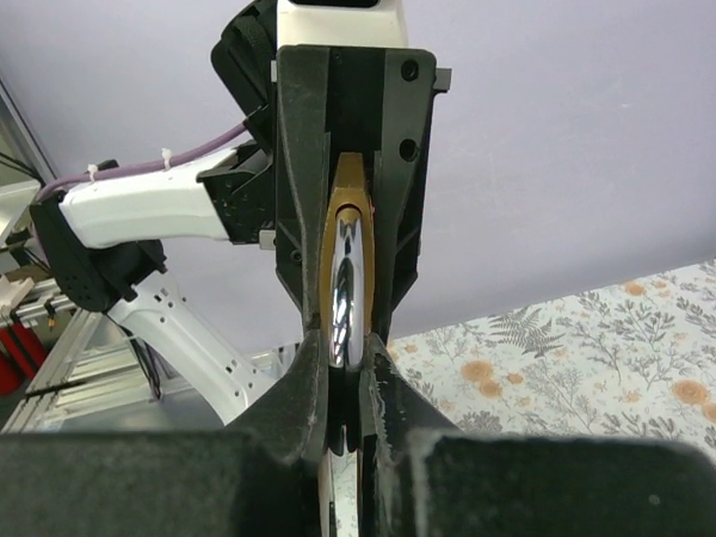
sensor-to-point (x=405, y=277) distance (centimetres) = 24.1
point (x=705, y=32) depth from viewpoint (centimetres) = 71.6
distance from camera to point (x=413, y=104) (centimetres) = 20.9
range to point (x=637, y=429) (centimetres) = 61.1
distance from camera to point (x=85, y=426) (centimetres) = 84.7
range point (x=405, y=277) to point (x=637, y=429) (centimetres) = 51.9
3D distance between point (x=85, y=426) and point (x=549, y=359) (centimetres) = 75.1
